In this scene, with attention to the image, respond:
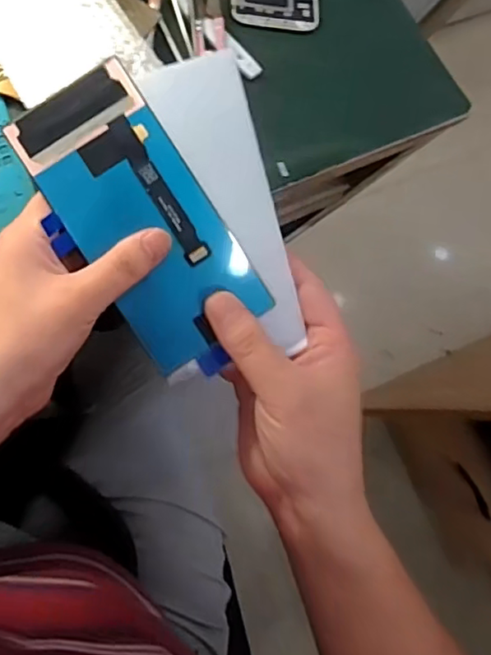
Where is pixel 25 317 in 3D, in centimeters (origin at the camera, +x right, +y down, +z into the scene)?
(-10.6, -0.5, 27.0)

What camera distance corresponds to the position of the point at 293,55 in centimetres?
41.3

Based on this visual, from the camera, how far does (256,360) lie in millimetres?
305

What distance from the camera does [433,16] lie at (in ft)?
3.728

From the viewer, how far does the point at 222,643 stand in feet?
2.033

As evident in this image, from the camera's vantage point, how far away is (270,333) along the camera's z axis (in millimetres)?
330

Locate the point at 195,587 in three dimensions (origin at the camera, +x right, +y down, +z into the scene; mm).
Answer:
(-55, 229, 612)

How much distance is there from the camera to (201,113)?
11.43 inches

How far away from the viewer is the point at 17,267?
10.86 inches

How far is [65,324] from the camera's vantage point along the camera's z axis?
0.274 metres

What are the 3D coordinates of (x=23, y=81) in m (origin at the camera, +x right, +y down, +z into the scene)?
(-0.142, -0.157, 0.329)

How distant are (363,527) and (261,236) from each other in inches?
5.88

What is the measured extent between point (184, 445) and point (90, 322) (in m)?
0.358

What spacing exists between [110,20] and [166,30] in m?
0.052

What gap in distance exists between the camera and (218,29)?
39.4 centimetres
